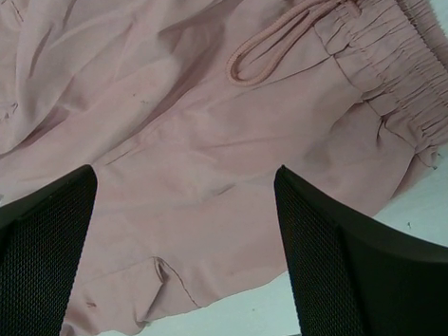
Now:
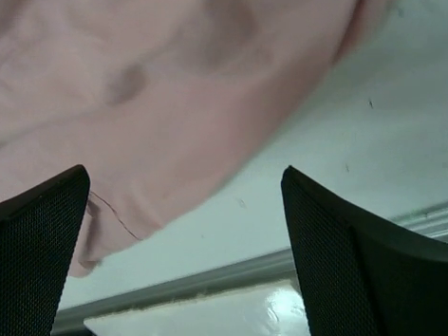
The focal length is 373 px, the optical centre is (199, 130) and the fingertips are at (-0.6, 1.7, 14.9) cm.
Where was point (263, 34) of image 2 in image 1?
[334, 169]
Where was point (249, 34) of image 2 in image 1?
[324, 168]
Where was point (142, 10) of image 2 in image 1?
[250, 146]
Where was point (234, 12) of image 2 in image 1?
[318, 157]
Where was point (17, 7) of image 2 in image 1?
[147, 123]
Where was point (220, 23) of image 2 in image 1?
[308, 164]
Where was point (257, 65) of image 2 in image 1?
[327, 187]
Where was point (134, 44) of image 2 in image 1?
[240, 168]
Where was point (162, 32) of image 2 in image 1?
[265, 165]
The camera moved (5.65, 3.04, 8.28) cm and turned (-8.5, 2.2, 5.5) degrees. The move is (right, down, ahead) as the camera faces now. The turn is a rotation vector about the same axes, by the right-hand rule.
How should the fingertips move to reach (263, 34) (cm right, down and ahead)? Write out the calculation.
Match in image 1: (334, 169)
Lens distortion: small
Corrected for the turn = (334, 169) rotated by (8.5, -2.2, -5.5) degrees = (318, 101)
Disparity in y = 101 - 34 = 67 px
Pixels from centre = 101 - 130 = -29 px
Depth = (focal length * move down - pixels from centre * move ahead) / disparity = (373 * 3.04 - (-29) * 8.28) / 67 = (1133.92 - (-240.12)) / 67 = 1374.04 / 67 = 20.5 cm
Right of the camera = (x - centre x) * depth / focal length = (263 - 199) * 20.5 / 373 = 3.5 cm
Down from the camera = (y - centre y) * depth / focal length = (34 - 130) * 20.5 / 373 = -5.3 cm
From the fingertips = (right, down, depth) - fingertips = (3.5, -5.3, 20.5) - (-0.6, 1.7, 14.9) = (4.1, -7.0, 5.6) cm
Between the fingers? no
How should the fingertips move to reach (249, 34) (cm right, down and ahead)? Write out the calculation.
Match in image 1: (324, 168)
Lens distortion: small
Corrected for the turn = (324, 168) rotated by (8.5, -2.2, -5.5) degrees = (308, 101)
Disparity in y = 101 - 34 = 67 px
Pixels from centre = 101 - 130 = -29 px
Depth = (focal length * move down - pixels from centre * move ahead) / disparity = (373 * 3.04 - (-29) * 8.28) / 67 = (1133.92 - (-240.12)) / 67 = 1374.04 / 67 = 20.5 cm
Right of the camera = (x - centre x) * depth / focal length = (249 - 199) * 20.5 / 373 = 2.7 cm
Down from the camera = (y - centre y) * depth / focal length = (34 - 130) * 20.5 / 373 = -5.3 cm
From the fingertips = (right, down, depth) - fingertips = (2.7, -5.3, 20.5) - (-0.6, 1.7, 14.9) = (3.3, -7.0, 5.6) cm
Between the fingers? no
